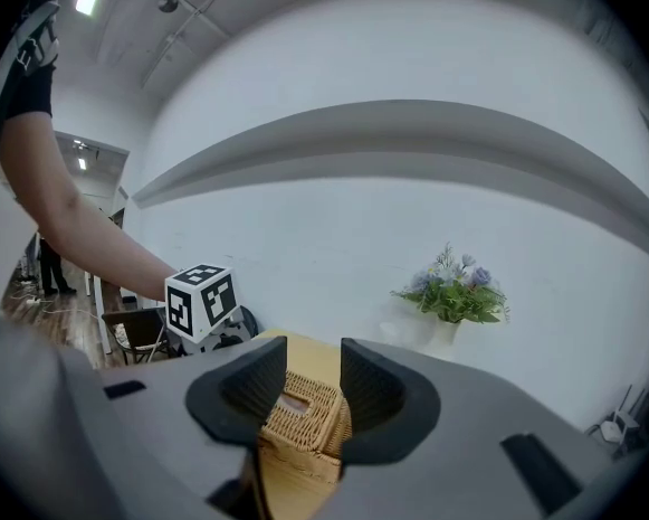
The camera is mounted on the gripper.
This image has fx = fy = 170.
Based on this photo, what's the distance between pixel (180, 202) and pixel (317, 261), in inches? No need to be exact. Tell me briefly. The distance separating pixel (180, 202) and pixel (317, 261) is roughly 48 in.
Which of these is closer to the viewer: pixel (439, 164) or pixel (180, 202)? Answer in a sentence. Of pixel (439, 164) and pixel (180, 202), the camera is closer to pixel (439, 164).
Report the point-to-point distance between pixel (411, 313) and pixel (451, 346). Report lengths in inches. No need to be exact. Answer in a sentence. In the real scene, pixel (411, 313) and pixel (451, 346) are separated by 6 in, point to point.
Depth of pixel (412, 252) from the viewer, in inches? No need to be exact. Tell me briefly. The depth at pixel (412, 252) is 18 in.
What is the distance between the camera and pixel (411, 313), in inches? No need to be exact. Tell me briefly. In camera coordinates, pixel (411, 313) has a depth of 18 in.
Give the depth of pixel (451, 346) relative to the camera. Report lengths in inches. No need to be exact. Answer in a sentence. Relative to the camera, pixel (451, 346) sits at a depth of 13 in.
Give me the range from the camera to pixel (317, 261). Report lengths in inches. No need to be exact. Tell me briefly. Pixel (317, 261) has a depth from the camera of 23 in.
what is distance between pixel (437, 169) and pixel (412, 252)
Report lengths in inches. No need to be exact. Answer in a sentence. Measured point to point, pixel (437, 169) and pixel (412, 252) are 11 in apart.
